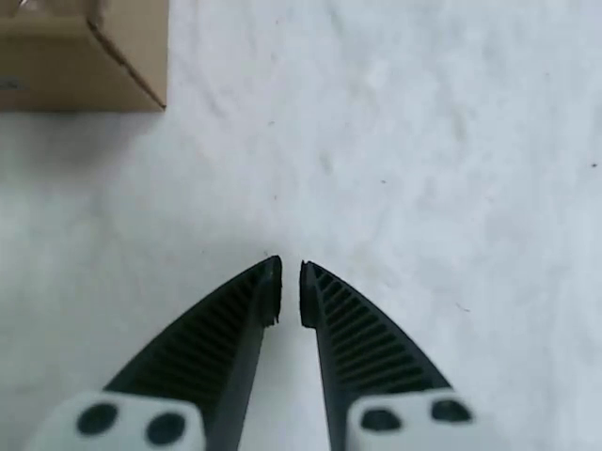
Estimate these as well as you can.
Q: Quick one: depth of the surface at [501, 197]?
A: I'd say 0.152m.
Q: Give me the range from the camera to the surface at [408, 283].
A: About 0.150m from the camera.
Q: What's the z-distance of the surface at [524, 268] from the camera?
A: Looks like 0.150m.
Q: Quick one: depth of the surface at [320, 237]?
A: Around 0.151m.
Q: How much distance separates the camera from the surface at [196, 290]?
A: Around 0.150m.
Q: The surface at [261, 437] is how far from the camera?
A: Depth: 0.146m.
